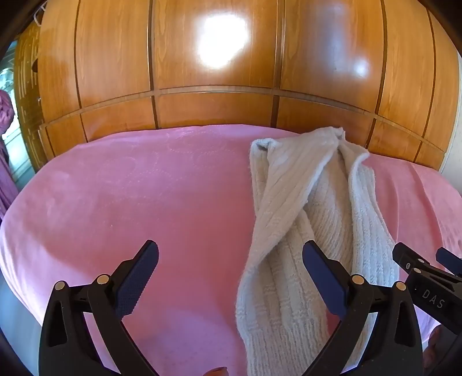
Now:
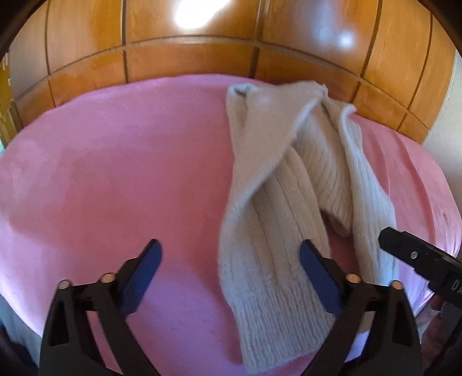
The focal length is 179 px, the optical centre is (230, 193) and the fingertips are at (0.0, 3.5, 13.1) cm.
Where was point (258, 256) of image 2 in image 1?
[268, 303]
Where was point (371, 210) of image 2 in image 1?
[370, 264]
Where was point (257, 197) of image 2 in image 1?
[271, 256]
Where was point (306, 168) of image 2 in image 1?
[313, 230]
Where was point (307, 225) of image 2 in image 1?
[307, 283]
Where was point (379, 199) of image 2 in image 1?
[381, 251]
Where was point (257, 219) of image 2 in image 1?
[269, 274]
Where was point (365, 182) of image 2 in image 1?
[366, 238]
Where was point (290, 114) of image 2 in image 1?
[307, 167]
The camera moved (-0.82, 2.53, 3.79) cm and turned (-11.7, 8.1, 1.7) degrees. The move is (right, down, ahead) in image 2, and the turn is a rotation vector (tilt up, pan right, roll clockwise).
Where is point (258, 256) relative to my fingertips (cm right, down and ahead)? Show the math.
Same point in image 1: (268, 303)
Lens distortion: too large to triangulate
Estimated depth ≈ 14.0 cm
Right of the camera ≈ 2.4 cm
Down from the camera ≈ 5.3 cm
Offset = (right, down, depth) - fingertips = (2.4, 5.3, 14.0) - (0.0, 3.5, 13.1) = (2.4, 1.8, 0.9) cm
Between the fingers? no
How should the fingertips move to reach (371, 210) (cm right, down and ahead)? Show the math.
Same point in image 1: (370, 264)
Lens distortion: too large to triangulate
Estimated depth ≈ 14.9 cm
Right of the camera ≈ 15.3 cm
Down from the camera ≈ 1.9 cm
Offset = (right, down, depth) - fingertips = (15.3, 1.9, 14.9) - (0.0, 3.5, 13.1) = (15.3, -1.6, 1.8) cm
Between the fingers? no
